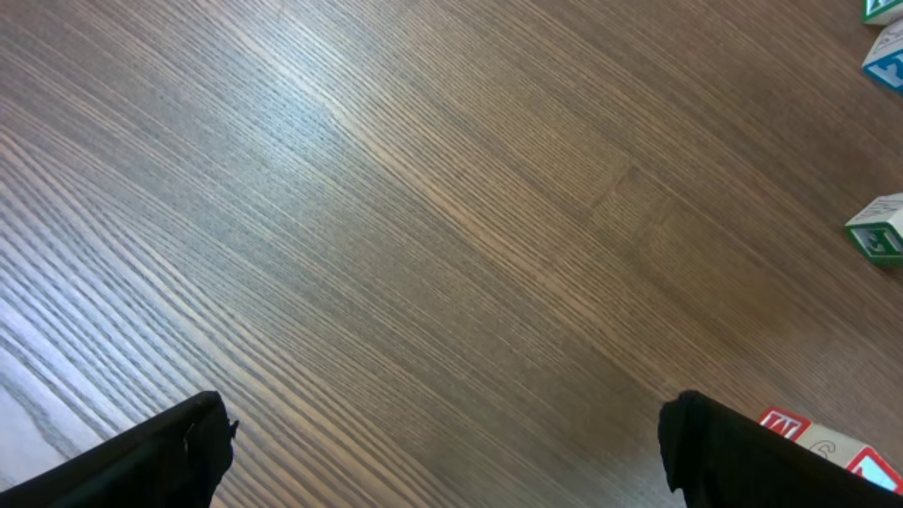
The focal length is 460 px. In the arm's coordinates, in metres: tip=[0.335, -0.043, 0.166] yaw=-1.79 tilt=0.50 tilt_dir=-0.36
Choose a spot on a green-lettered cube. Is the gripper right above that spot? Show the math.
Green-lettered cube: at (876, 225)
Spot straight below the gripper: (430, 323)
Gap right in the picture ≈ 0.264 m
Gap up in the picture ≈ 0.060 m
Picture right, in the arm's axes = (cos(yaw), sin(yaw)) = (cos(-1.79), sin(-1.79)) = (-0.217, -0.976)
Picture up, in the arm's axes = (-sin(yaw), cos(yaw)) = (0.976, -0.217)
Move = gap right * picture right + gap up * picture up = 0.264 * (-0.217, -0.976) + 0.060 * (0.976, -0.217) = (0.001, -0.271) m
Goal = tip + move = (0.335, -0.043) + (0.001, -0.271) = (0.336, -0.314) m
Distance to move = sqrt(0.001^2 + (-0.271)^2) = 0.271 m
Lined up (within 0.02 m)? 0.271 >= 0.02, so no
